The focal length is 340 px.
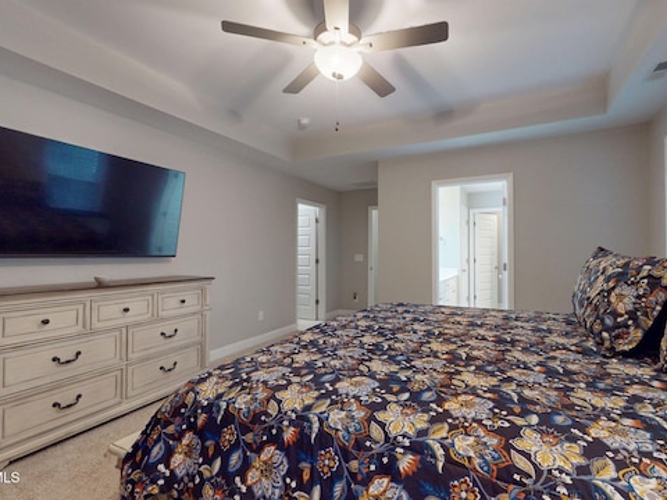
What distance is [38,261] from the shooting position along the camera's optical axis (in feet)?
8.18

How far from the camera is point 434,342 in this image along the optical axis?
1.49 metres

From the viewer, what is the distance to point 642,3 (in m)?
1.83

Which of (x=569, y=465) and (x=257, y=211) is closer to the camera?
(x=569, y=465)

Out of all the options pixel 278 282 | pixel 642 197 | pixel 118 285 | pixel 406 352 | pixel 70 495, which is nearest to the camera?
pixel 406 352

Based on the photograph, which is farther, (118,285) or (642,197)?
(642,197)

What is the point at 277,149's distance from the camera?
160 inches

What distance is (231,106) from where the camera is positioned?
3379 millimetres

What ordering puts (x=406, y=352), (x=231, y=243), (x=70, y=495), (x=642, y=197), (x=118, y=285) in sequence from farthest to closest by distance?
(x=231, y=243), (x=642, y=197), (x=118, y=285), (x=70, y=495), (x=406, y=352)

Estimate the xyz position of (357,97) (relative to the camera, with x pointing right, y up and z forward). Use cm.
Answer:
(24, 141, 312)

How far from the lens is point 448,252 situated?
5821 millimetres

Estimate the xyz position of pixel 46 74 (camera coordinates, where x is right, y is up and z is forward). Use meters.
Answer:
(-1.85, 1.14, 2.34)

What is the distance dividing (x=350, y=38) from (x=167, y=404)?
2.01m

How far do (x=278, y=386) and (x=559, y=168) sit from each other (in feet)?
11.8

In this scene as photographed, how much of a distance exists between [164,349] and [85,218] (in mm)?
1127

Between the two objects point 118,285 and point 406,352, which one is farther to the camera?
point 118,285

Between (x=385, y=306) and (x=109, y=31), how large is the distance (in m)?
2.64

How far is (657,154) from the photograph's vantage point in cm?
273

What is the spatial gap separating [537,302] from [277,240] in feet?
10.8

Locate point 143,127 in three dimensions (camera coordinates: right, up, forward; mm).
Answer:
(-1678, 1099, 3141)

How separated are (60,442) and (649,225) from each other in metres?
4.89

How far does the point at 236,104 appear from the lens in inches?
131

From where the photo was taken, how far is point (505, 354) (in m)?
1.29
